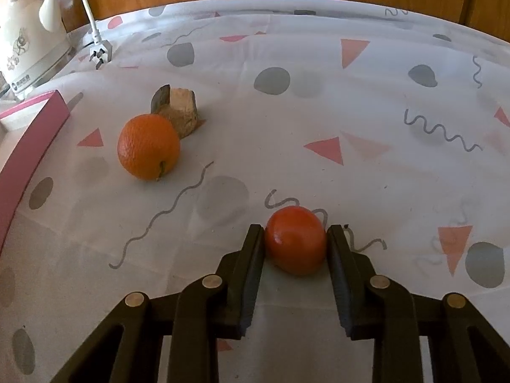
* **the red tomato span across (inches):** 1.0
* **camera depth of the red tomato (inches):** 4.0
